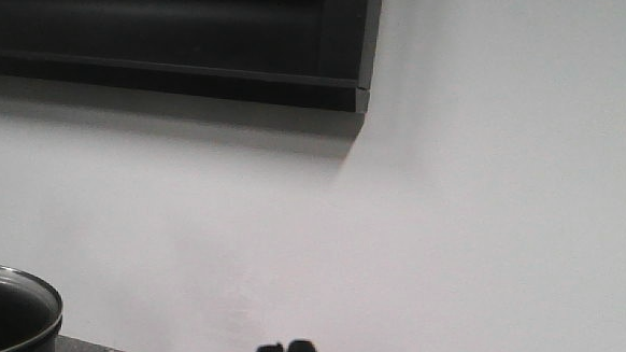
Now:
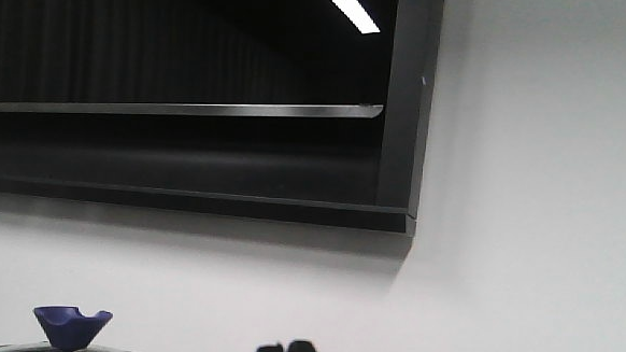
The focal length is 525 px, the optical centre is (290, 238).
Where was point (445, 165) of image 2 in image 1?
[406, 16]
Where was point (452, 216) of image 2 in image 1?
[412, 85]
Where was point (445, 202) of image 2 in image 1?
[405, 67]
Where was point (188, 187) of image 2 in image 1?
[80, 51]
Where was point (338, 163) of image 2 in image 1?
[270, 15]
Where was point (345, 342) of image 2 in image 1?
[288, 236]
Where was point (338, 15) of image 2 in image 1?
out of view
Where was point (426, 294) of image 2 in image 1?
[379, 180]
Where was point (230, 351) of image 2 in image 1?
[159, 248]
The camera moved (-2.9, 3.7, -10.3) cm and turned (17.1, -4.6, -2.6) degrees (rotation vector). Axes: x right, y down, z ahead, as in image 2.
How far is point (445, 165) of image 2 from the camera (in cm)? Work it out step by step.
In image 1: (406, 16)
Lens distortion: small
Without the rotation = (406, 16) rotated by (-17.1, 4.6, 2.6) degrees = (447, 188)
Disparity in y = 188 - 165 = 23 px
Pixels from centre = 188 - 238 = -50 px
Depth = (focal length * move down - pixels from centre * move ahead) / disparity = (525 * 3.7 - (-50) * (-10.3)) / 23 = (1942.5 - 515) / 23 = 1427.5 / 23 = 62.1 cm
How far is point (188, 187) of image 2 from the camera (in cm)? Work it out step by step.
In image 1: (80, 51)
Lens distortion: small
Without the rotation = (80, 51) rotated by (-17.1, 4.6, 2.6) degrees = (143, 210)
Disparity in x = 143 - 188 = -45 px
Pixels from centre = 143 - 290 = -147 px
Depth = (focal length * move right - pixels from centre * move ahead) / disparity = (525 * (-2.9) - (-147) * (-10.3)) / (-45) = (-1522.5 - 1514.1) / (-45) = -3036.6 / (-45) = 67.5 cm
